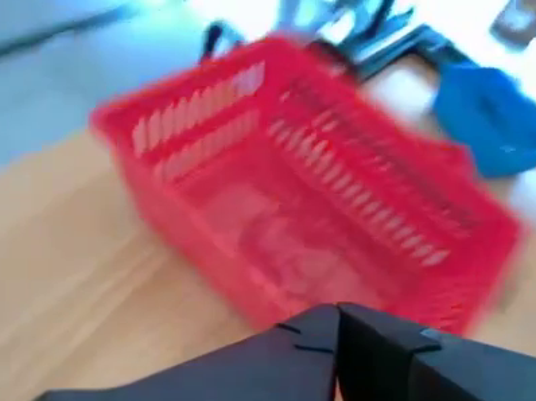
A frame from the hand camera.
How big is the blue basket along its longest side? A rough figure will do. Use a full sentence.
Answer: The longest visible dimension of the blue basket is 165 mm.
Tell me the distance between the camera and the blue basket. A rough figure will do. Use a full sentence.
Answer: The blue basket lies at roughly 503 mm from the camera.
